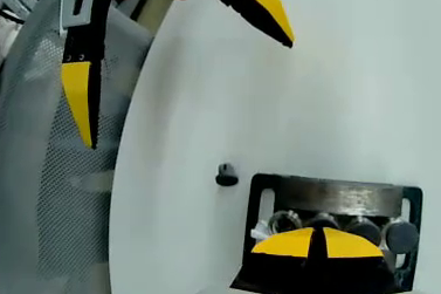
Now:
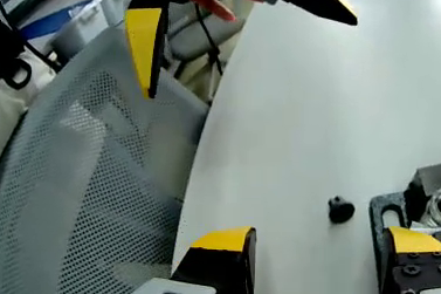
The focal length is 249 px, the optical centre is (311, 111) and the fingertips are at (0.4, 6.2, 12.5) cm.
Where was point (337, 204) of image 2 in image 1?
[222, 173]
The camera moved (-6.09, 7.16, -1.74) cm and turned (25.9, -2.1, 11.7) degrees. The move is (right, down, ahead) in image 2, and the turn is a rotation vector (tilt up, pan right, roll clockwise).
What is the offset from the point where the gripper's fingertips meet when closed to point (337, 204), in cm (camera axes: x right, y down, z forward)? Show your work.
Same point in image 1: (222, 173)
Lens distortion: small
With the camera's turn undone = (222, 173) rotated by (-25.9, 2.1, -11.7) degrees = (240, 339)
Shift in y = 339 - 204 = 135 px
Pixels from centre = 339 - 111 = 228 px
Depth = (focal length * move down - pixels from centre * move ahead) / shift = (249 * 7.16 - 228 * (-1.74)) / 135 = (1782.84 - (-396.72)) / 135 = 2179.56 / 135 = 16.1 cm
Right of the camera ≈ 1.8 cm
Down from the camera ≈ 6.4 cm
Offset = (right, down, depth) - fingertips = (1.8, 6.4, 16.1) - (0.4, 6.2, 12.5) = (1.4, 0.2, 3.6) cm
Between the fingers? no
